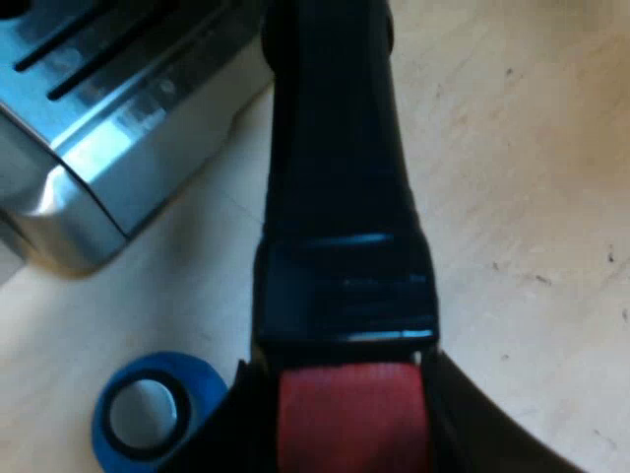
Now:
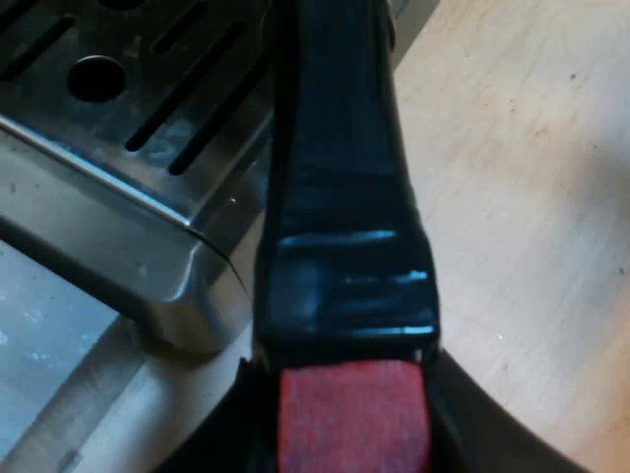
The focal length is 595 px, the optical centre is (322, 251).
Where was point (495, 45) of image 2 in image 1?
[439, 28]
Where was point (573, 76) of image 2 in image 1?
[510, 71]
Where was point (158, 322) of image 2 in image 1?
[21, 234]
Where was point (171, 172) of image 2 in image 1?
[48, 97]
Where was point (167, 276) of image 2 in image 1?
[24, 192]
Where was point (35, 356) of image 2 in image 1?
out of view
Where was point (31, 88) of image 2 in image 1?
out of view
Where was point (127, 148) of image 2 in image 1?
[13, 67]
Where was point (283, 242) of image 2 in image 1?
moved
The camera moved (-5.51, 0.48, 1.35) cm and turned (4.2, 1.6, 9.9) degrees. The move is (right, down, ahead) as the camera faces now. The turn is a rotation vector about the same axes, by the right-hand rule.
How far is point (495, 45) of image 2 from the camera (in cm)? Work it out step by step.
Same point in image 1: (439, 28)
Lens distortion: small
With the camera's turn undone = (439, 28) rotated by (-4.2, -1.6, -9.9) degrees = (384, 62)
Shift in x = 384 - 495 = -111 px
Pixels from centre = 384 - 322 = 62 px
Depth = (focal length * move right - pixels from centre * move ahead) / shift = (595 * (-5.51) - 62 * 1.35) / (-111) = (-3278.45 - 83.7) / (-111) = -3362.15 / (-111) = 30.3 cm
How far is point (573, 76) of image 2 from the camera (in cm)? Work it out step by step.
Same point in image 1: (510, 71)
Lens distortion: small
With the camera's turn undone = (510, 71) rotated by (-4.2, -1.6, -9.9) degrees = (459, 91)
Shift in x = 459 - 573 = -114 px
Pixels from centre = 459 - 322 = 137 px
Depth = (focal length * move right - pixels from centre * move ahead) / shift = (595 * (-5.51) - 137 * 1.35) / (-114) = (-3278.45 - 184.95) / (-114) = -3463.4 / (-114) = 30.4 cm
